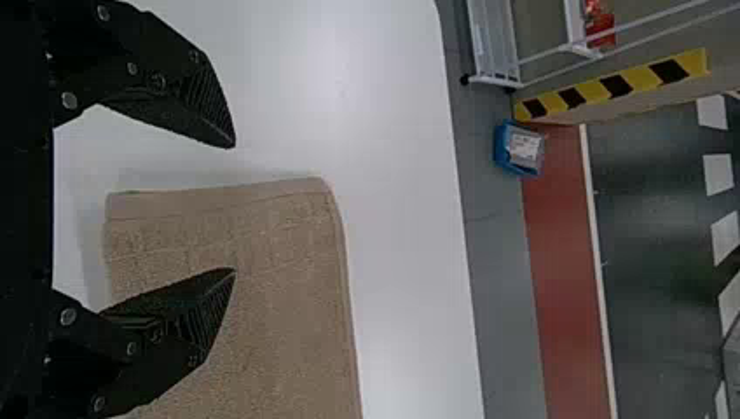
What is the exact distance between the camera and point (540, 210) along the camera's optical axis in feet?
7.07

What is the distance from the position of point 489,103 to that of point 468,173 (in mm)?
417

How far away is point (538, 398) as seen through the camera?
2.00m

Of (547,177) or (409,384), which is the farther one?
(547,177)

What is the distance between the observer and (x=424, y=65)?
43.4 centimetres

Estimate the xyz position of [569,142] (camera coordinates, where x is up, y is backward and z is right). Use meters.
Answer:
(0.429, -2.457, 1.305)

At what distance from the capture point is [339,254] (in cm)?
33.3

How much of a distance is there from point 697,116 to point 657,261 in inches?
110.40

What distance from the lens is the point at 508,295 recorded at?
189.0 centimetres

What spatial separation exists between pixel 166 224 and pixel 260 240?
0.220 feet

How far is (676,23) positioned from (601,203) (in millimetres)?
1543

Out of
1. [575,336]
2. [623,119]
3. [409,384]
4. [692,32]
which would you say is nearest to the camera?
[409,384]

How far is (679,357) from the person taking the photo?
3.75m

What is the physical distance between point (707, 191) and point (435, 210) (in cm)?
642.0

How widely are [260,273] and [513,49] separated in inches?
79.66

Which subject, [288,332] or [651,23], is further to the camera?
[651,23]

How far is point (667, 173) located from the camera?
3895 millimetres

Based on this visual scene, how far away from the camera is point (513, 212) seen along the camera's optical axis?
197.4 cm

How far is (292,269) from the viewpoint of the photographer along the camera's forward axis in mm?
307

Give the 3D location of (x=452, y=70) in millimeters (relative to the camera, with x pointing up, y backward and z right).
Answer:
(632, -1736, 381)

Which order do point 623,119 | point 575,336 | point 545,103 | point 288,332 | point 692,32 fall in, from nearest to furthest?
point 288,332
point 692,32
point 545,103
point 575,336
point 623,119

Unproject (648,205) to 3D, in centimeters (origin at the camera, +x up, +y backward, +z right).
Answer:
(2.6, -344.1, 255.7)

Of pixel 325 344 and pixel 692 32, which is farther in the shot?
pixel 692 32
